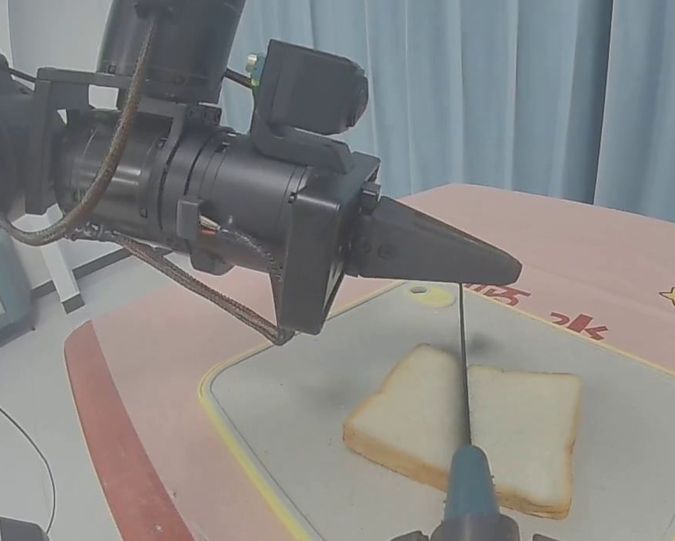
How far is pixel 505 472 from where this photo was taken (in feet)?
0.45

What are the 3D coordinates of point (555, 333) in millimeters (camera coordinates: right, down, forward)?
(136, 38, 227)

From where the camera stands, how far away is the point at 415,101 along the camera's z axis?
51.85 inches

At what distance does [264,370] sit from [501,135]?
1.06 meters

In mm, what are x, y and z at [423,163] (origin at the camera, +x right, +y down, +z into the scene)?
(280, -375, 1379)

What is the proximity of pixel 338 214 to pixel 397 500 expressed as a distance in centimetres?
11.4

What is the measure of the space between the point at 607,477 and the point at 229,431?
0.617 feet

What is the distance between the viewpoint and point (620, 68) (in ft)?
2.37

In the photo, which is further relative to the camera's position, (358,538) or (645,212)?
(645,212)

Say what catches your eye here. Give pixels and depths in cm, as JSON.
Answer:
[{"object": "bread", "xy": [515, 431], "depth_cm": 15.4}]

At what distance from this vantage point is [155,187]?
0.537 feet

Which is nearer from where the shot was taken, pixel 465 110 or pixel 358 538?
pixel 358 538

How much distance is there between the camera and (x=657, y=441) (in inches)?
5.24

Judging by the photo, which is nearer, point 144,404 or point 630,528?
point 630,528

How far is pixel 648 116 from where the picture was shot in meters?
0.73

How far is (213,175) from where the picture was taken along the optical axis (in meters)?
0.16

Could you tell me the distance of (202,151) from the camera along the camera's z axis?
6.53 inches

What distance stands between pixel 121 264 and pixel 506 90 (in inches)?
126.02
